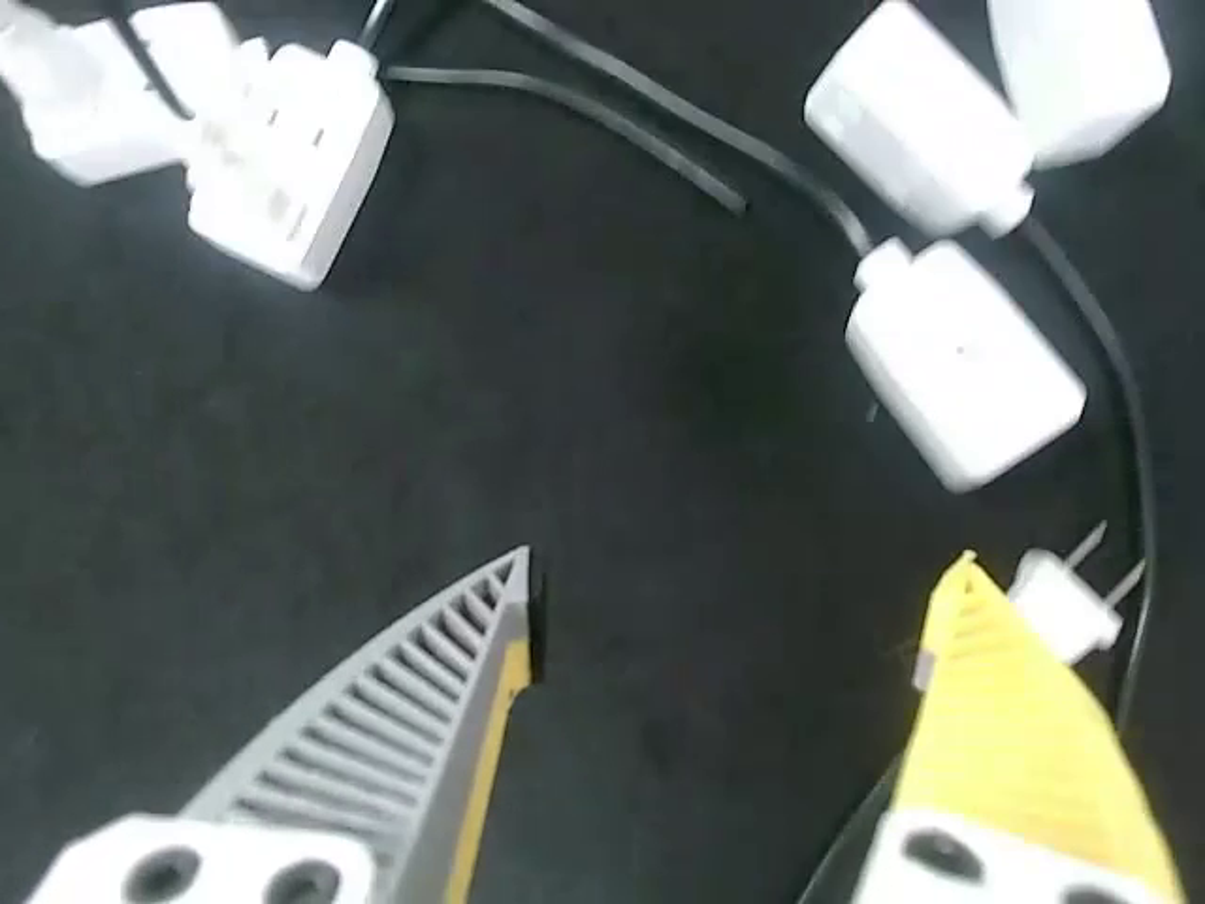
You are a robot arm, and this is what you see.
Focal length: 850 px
Would turning the camera right reduce the error in centring the corded socket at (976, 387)?
Answer: Yes.
If I pad the canvas so the white two-prong plug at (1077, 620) ends up centred, which side needs no padding, right or left?
Answer: Left.
